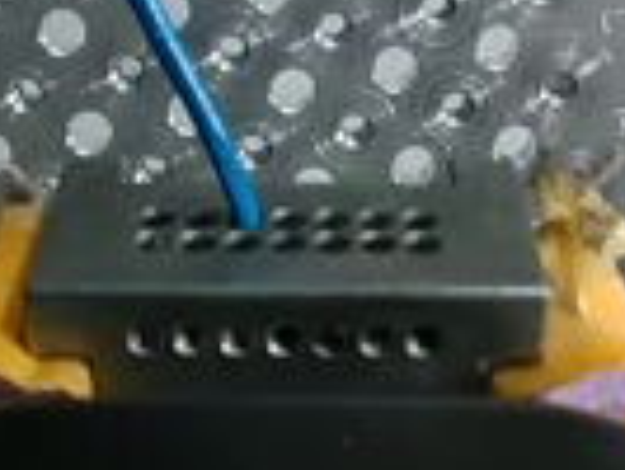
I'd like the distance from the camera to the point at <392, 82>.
27.1 cm
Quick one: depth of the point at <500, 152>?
27.7 cm
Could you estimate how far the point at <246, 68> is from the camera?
26.8 cm
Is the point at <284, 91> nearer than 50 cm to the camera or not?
yes
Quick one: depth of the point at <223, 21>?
26.5 cm
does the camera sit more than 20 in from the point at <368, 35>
no
